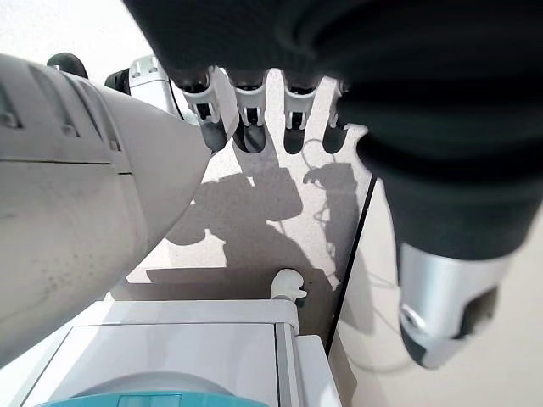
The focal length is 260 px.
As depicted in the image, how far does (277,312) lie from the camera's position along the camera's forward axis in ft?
2.24

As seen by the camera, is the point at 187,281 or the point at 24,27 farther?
the point at 187,281

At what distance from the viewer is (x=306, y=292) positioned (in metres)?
0.79

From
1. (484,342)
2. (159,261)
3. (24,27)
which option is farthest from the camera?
(159,261)

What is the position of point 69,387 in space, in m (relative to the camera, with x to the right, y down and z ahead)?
(-0.373, 0.311, 0.498)

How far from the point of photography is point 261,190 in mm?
676

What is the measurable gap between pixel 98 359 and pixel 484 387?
2.216ft

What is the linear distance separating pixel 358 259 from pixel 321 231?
135mm

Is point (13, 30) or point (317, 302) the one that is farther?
point (317, 302)

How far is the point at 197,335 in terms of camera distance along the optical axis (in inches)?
24.02

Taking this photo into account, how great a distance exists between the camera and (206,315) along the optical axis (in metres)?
0.67

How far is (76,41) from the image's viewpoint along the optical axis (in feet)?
1.75

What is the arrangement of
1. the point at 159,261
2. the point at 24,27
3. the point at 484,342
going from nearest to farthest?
1. the point at 484,342
2. the point at 24,27
3. the point at 159,261

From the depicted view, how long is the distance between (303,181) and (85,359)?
2.054ft

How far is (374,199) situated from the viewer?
67.3cm

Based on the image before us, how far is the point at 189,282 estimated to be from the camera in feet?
2.61

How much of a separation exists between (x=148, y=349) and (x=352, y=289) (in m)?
0.56

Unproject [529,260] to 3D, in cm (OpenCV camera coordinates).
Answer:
(30.2, 4.3, 29.9)

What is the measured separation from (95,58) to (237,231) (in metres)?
0.49

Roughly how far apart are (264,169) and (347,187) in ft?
0.71

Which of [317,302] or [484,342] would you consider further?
[317,302]

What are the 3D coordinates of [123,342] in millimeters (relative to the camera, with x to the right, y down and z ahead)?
(-322, 267, 592)

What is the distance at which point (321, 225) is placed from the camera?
2.317 feet
